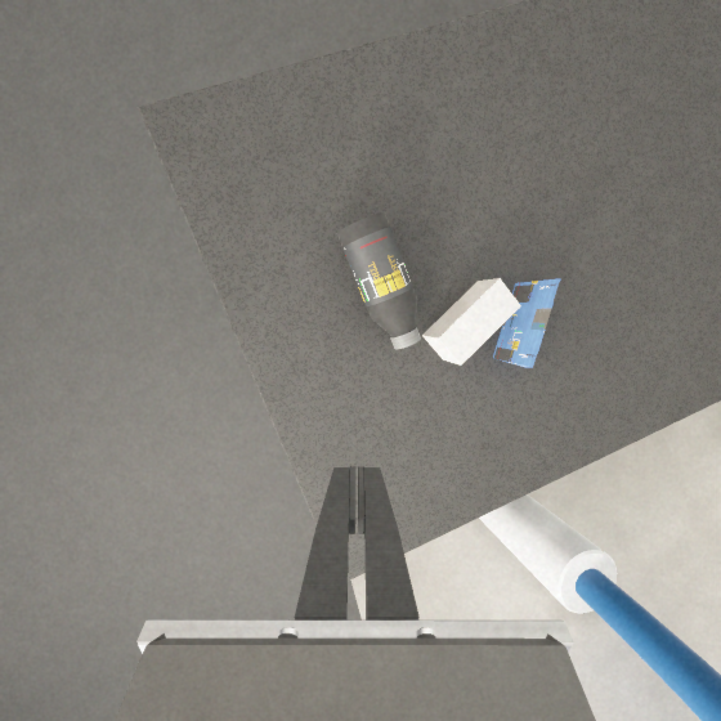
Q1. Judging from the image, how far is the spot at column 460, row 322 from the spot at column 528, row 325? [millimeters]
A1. 77

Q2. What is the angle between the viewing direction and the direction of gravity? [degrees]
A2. 14

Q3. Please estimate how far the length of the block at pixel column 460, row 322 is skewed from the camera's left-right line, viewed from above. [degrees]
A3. 43

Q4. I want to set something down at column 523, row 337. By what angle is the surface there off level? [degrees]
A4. 90

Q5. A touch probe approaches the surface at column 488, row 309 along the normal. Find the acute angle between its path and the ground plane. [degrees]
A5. 90

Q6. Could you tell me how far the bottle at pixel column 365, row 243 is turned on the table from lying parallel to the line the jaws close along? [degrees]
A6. 66

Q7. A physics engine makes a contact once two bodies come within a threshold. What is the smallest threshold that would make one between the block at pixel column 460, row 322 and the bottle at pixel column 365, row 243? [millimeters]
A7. 11

